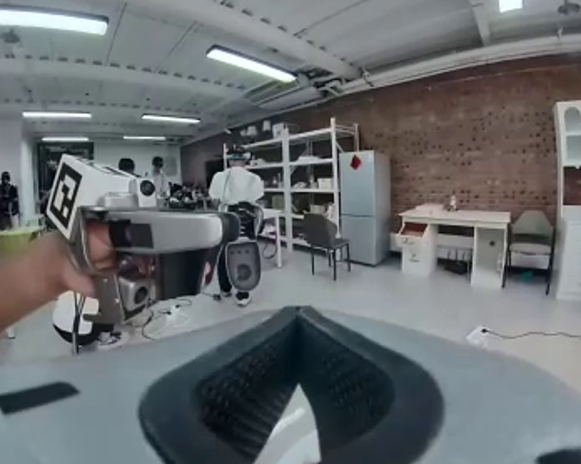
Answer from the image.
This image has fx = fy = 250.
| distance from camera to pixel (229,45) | 2.6 m |
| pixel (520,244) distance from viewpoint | 2.2 m |
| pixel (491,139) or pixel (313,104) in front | Pixel (491,139) |
